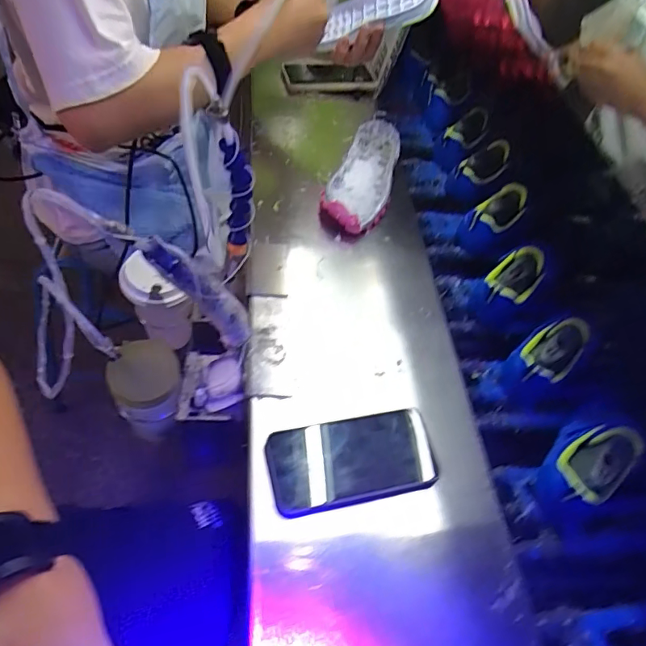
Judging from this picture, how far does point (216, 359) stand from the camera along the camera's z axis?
0.591 meters

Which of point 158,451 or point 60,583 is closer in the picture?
point 60,583

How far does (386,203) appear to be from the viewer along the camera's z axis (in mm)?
736

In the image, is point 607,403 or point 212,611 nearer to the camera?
point 212,611

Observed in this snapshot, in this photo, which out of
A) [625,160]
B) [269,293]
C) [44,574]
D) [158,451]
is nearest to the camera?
[44,574]

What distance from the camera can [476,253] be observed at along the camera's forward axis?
746 mm

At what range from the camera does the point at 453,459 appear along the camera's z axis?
1.668 ft

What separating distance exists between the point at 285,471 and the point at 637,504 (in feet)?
1.307

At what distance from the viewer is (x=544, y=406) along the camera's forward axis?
24.43 inches

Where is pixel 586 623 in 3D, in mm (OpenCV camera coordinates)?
(250, 286, 472)

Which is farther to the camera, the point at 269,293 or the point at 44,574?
the point at 269,293

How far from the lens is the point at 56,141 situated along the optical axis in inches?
27.54

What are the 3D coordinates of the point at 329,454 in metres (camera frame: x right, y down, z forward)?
(0.006, 0.124, 0.470)

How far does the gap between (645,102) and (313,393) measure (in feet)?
2.353

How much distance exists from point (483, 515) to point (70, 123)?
0.565 metres

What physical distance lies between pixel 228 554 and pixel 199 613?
0.064m

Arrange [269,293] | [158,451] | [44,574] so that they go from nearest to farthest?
1. [44,574]
2. [269,293]
3. [158,451]

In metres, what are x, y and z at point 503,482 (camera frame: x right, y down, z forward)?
(0.200, 0.176, 0.550)

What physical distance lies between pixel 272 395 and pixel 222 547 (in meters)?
0.186

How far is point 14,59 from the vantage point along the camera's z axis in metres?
0.657

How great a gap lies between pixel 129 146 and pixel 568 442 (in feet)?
2.268

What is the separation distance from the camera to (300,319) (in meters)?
0.584

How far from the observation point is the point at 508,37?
1.335 m
